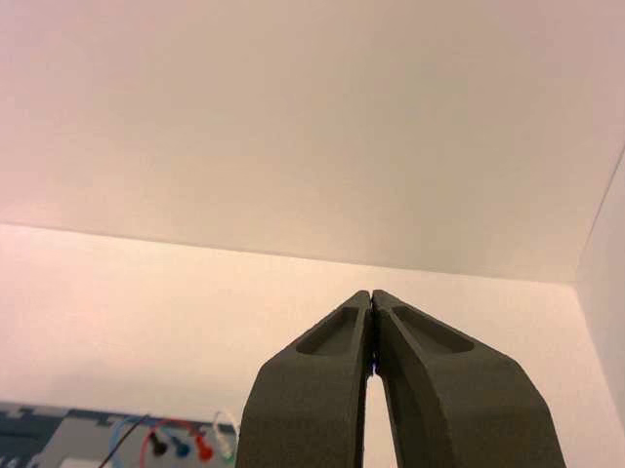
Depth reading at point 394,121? 21.6 inches
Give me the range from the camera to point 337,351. 3.6 inches
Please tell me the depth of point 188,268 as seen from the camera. 27.6 inches
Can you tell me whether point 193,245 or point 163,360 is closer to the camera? Point 163,360
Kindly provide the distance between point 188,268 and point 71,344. 7.5 inches
